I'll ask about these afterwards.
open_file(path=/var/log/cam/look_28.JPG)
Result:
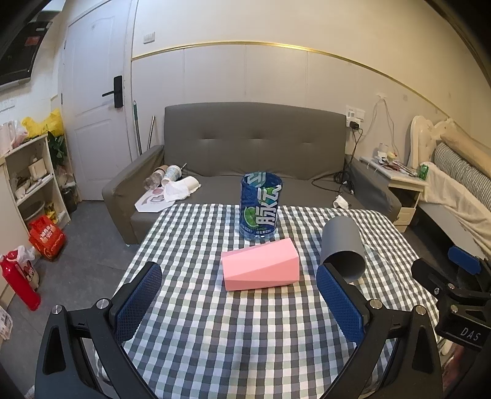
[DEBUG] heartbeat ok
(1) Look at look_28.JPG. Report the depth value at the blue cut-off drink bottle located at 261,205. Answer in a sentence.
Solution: The distance between the camera and the blue cut-off drink bottle located at 261,205 comes out to 29.0 centimetres.
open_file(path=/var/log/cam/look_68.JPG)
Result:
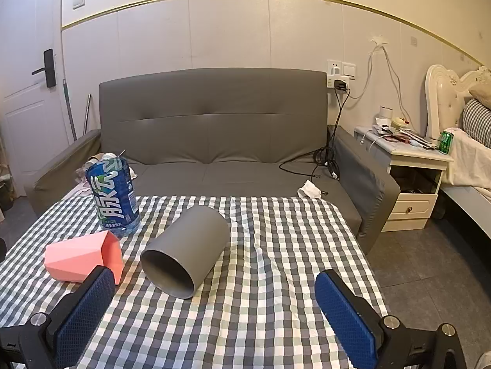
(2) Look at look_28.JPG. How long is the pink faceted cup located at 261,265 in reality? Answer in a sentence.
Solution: Measured along its longest side, the pink faceted cup located at 261,265 is about 9.5 centimetres.
